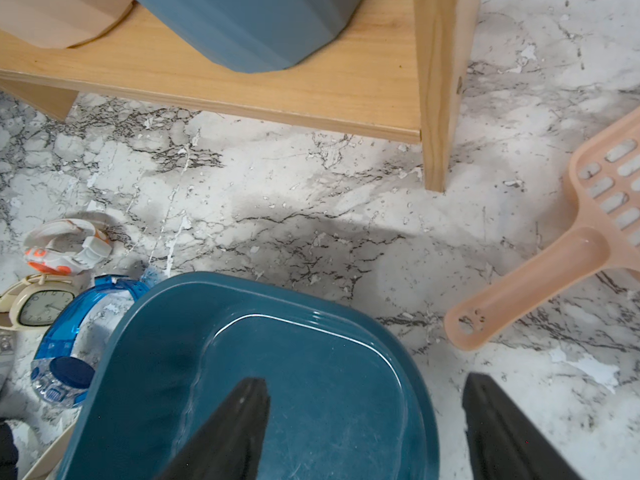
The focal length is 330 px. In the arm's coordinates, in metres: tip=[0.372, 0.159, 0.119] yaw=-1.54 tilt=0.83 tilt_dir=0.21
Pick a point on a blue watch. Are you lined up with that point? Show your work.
Blue watch: at (61, 376)
Where the gripper would land if lowered straight down: (391, 367)
Gap right in the image ≈ -0.208 m
Gap up in the image ≈ -0.008 m
Image right, in the arm's axes = (cos(yaw), sin(yaw)) = (cos(-1.54), sin(-1.54)) = (0.031, -1.000)
Image up, in the arm's axes = (-sin(yaw), cos(yaw)) = (1.000, 0.031)
Move = gap right × image right + gap up × image up = -0.208 × (0.031, -1.000) + (-0.008) × (1.000, 0.031) = (-0.014, 0.208) m
Target = tip + move = (0.372, 0.159) + (-0.014, 0.208) = (0.358, 0.367) m
Distance to move = √((-0.014)² + 0.208²) = 0.208 m
Lined up (within 0.02 m)? 0.208 ≥ 0.02, so no
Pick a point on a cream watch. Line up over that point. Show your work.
Cream watch: at (29, 305)
Where the gripper would land if lowered straight down: (391, 367)
Gap right in the image ≈ -0.250 m
Gap up in the image ≈ 0.033 m
Image right, in the arm's axes = (cos(yaw), sin(yaw)) = (cos(-1.54), sin(-1.54)) = (0.031, -1.000)
Image up, in the arm's axes = (-sin(yaw), cos(yaw)) = (1.000, 0.031)
Move = gap right × image right + gap up × image up = -0.250 × (0.031, -1.000) + 0.033 × (1.000, 0.031) = (0.025, 0.251) m
Target = tip + move = (0.372, 0.159) + (0.025, 0.251) = (0.397, 0.410) m
Distance to move = √(0.025² + 0.251²) = 0.252 m
Lined up to begin with (within 0.02 m)? 0.252 ≥ 0.02, so no
